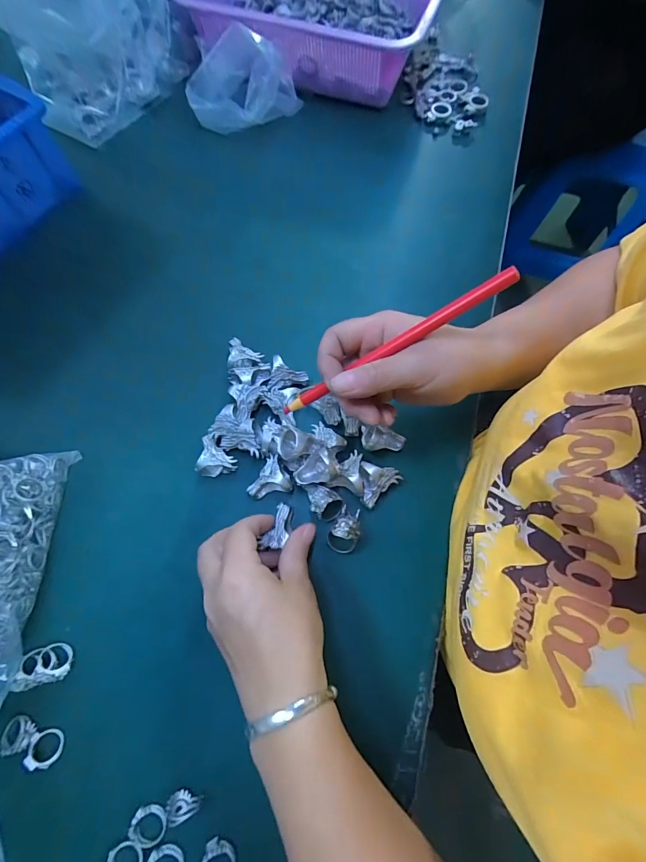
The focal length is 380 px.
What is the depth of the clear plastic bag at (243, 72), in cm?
44.2
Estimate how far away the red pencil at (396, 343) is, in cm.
24.3
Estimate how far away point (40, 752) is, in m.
0.255
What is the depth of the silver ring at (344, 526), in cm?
30.5
